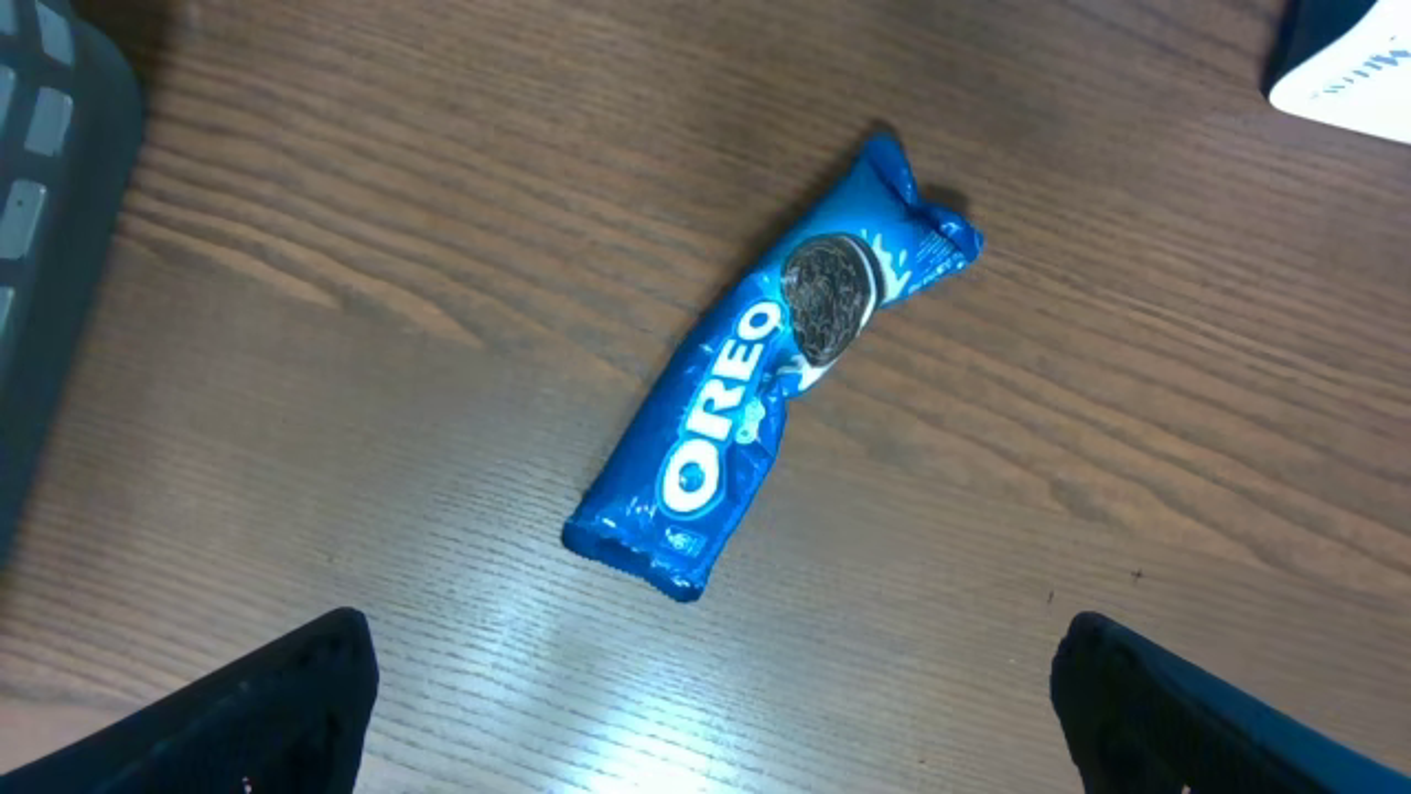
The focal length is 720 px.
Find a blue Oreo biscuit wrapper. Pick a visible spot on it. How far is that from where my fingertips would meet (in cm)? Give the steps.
Where the fingertips would meet: pixel (704, 652), depth ≈ 9.5 cm
Blue Oreo biscuit wrapper: pixel (878, 243), depth ≈ 26.1 cm
Ahead = object depth − fingertip depth = 26.1 − 9.5 = 16.6 cm
Right of the fingertips ≈ 6.2 cm
Down from the fingertips ≈ -9.0 cm
Total distance = √(ahead² + right² + down²) = √(16.6² + 6.2² + (-9.0)²) = 19.9 cm
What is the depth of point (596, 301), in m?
0.292
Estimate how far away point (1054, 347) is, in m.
0.296
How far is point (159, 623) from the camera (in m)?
0.297
